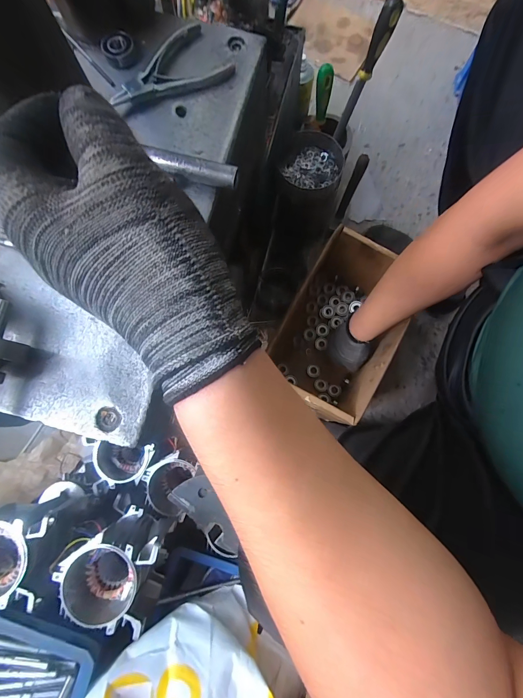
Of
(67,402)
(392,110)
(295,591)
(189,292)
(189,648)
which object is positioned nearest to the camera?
(189,292)

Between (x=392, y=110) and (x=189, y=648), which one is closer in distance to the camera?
(x=189, y=648)

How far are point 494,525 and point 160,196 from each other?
0.378 metres

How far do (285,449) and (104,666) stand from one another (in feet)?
1.670

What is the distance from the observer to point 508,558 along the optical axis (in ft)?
0.896

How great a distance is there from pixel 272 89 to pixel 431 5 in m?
0.773

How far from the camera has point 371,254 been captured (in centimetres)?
59.1

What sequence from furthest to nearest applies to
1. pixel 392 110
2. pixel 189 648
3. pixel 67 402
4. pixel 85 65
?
pixel 392 110 > pixel 189 648 > pixel 85 65 > pixel 67 402

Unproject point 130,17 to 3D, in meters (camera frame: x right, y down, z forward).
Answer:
(-0.140, -0.355, 0.342)

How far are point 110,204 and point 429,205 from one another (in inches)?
34.88

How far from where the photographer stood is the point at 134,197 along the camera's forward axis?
0.391 ft

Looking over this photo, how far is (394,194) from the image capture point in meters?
0.811

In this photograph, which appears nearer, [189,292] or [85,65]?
[189,292]

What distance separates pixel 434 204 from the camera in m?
0.797

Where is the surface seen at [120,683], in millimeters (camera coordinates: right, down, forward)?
(-177, 418, 384)

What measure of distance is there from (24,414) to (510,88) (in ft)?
1.975

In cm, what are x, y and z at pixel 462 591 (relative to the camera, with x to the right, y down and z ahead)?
(10.8, 13.1, 16.8)

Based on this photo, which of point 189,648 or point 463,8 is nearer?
point 189,648

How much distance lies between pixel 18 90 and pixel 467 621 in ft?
1.515

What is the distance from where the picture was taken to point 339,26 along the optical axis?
0.901 meters

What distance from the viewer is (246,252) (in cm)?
69.3

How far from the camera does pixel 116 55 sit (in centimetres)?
34.2

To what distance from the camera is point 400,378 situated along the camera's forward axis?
2.404ft
